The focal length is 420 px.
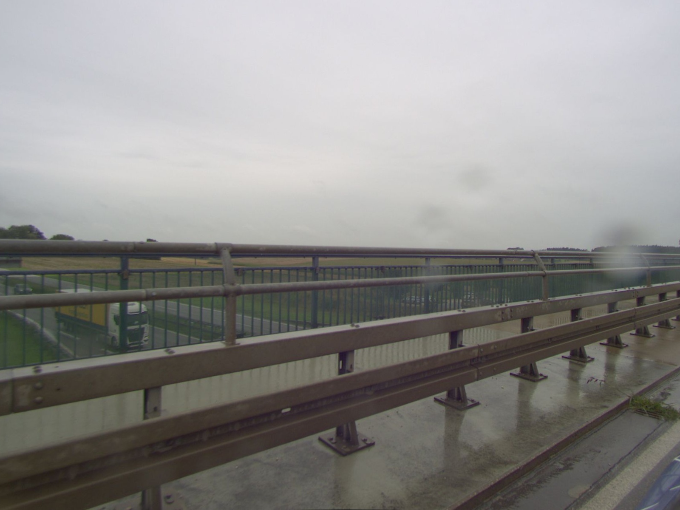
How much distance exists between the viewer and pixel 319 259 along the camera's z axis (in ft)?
20.2

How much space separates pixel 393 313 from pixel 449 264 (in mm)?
1673

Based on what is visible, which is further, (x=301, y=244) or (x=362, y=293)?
(x=362, y=293)

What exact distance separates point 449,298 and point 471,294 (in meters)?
0.70

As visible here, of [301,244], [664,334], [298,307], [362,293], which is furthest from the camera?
[664,334]

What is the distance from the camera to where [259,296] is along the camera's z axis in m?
5.44

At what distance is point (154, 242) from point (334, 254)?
3.93m

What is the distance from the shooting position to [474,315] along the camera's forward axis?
839 cm

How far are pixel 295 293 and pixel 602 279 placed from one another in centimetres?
1096

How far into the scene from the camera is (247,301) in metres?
5.34

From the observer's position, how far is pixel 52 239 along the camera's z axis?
2066 millimetres

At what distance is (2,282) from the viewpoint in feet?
12.8

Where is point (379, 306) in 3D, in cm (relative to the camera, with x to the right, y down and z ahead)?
(64, 79, 673)

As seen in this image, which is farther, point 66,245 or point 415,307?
point 415,307

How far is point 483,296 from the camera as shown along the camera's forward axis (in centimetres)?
854

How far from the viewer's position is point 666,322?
804 cm

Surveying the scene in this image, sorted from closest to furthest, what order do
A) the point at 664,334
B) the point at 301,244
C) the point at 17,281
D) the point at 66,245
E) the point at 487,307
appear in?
1. the point at 66,245
2. the point at 301,244
3. the point at 17,281
4. the point at 664,334
5. the point at 487,307

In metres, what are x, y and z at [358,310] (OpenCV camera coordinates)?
(0.30, 0.81, 6.45)

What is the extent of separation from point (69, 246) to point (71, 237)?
48 millimetres

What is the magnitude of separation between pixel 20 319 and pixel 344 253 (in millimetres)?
3883

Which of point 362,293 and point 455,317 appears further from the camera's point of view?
point 455,317

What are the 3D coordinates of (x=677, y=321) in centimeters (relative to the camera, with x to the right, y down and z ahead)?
(676, 127, 830)

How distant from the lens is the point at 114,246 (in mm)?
2235
